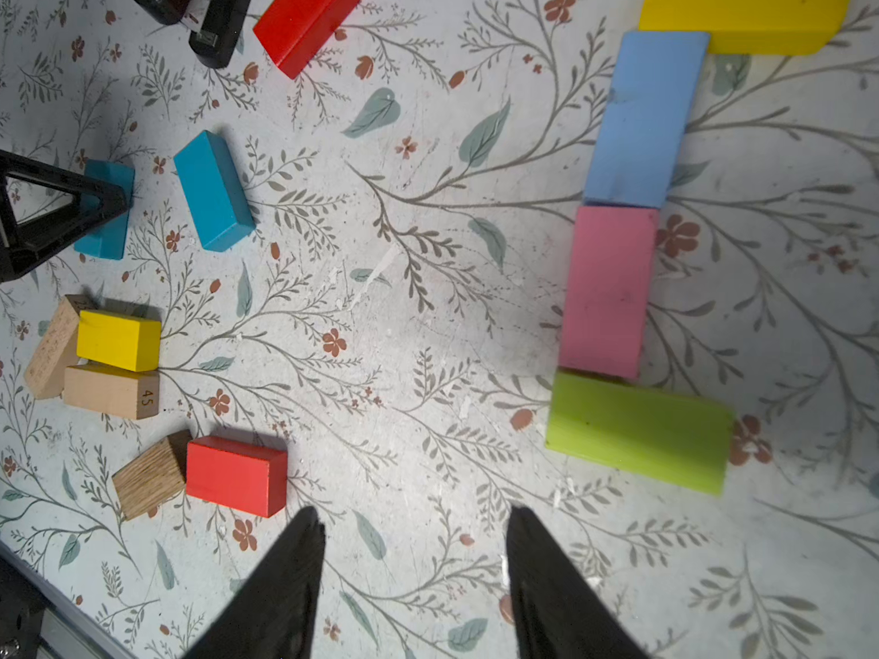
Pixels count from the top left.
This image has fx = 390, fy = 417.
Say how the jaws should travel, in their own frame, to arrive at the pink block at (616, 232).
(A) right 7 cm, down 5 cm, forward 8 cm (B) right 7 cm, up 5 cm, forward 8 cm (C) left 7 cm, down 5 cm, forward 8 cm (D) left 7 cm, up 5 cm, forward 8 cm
B
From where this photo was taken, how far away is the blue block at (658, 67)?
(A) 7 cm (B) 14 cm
B
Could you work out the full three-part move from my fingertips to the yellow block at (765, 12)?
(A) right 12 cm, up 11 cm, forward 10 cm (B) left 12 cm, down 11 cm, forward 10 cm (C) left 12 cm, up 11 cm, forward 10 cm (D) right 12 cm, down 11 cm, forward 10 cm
A
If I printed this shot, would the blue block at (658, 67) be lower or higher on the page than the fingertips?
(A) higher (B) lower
A
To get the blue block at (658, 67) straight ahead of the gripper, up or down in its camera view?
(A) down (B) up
B
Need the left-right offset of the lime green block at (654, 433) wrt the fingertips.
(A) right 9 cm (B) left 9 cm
A
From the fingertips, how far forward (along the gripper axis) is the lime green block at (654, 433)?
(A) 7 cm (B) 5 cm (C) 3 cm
B
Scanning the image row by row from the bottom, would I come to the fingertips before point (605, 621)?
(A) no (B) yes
A
